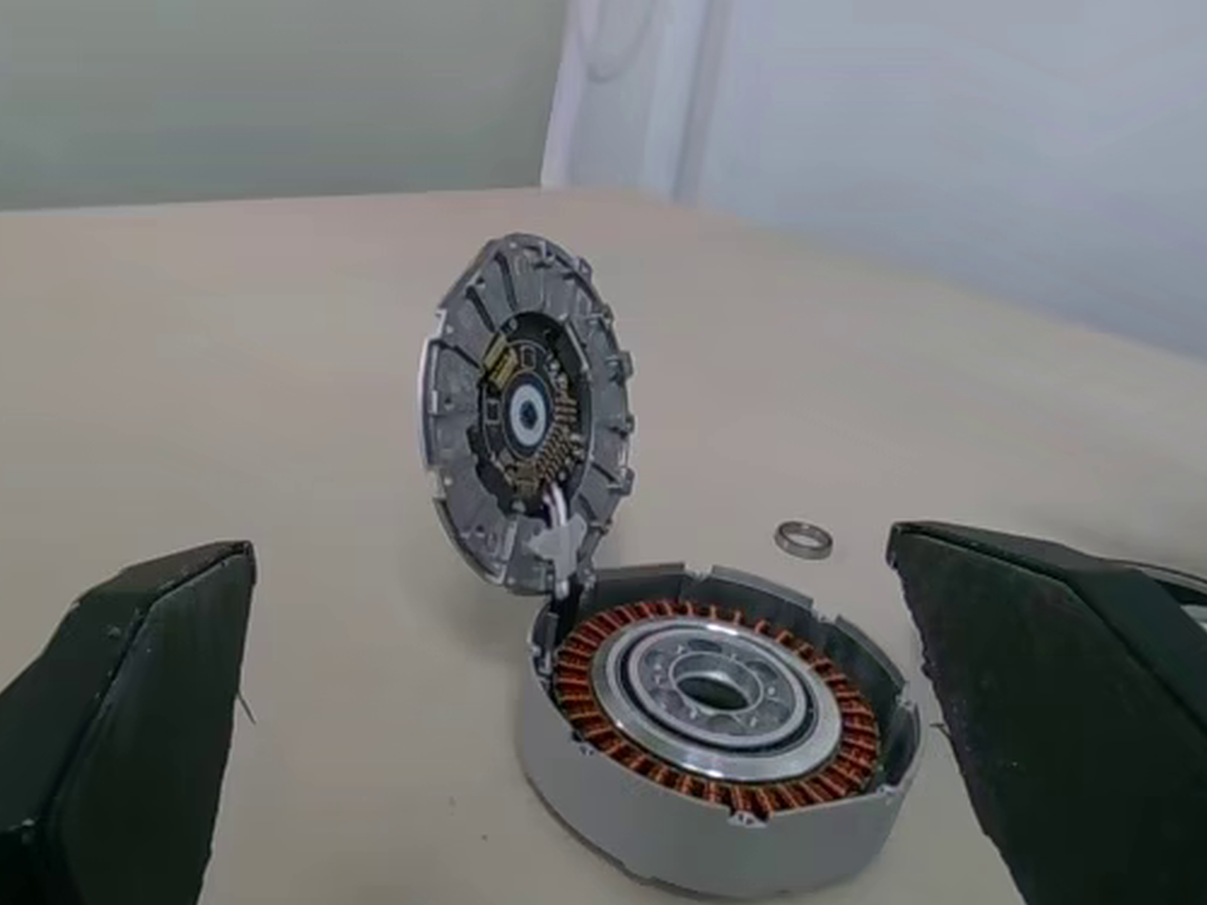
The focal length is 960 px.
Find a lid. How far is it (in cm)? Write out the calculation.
Position in the image: (522, 389)
Endpoints: (527, 235), (527, 592)
Size in pixels = 592 - 235 = 357 px
Real size ~ 8.4 cm
Depth = focal length * real size / size in pixels = 960 * 8.4 / 357 = 22.6 cm
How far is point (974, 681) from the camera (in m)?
0.088
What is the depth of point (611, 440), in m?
0.248
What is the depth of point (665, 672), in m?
0.206
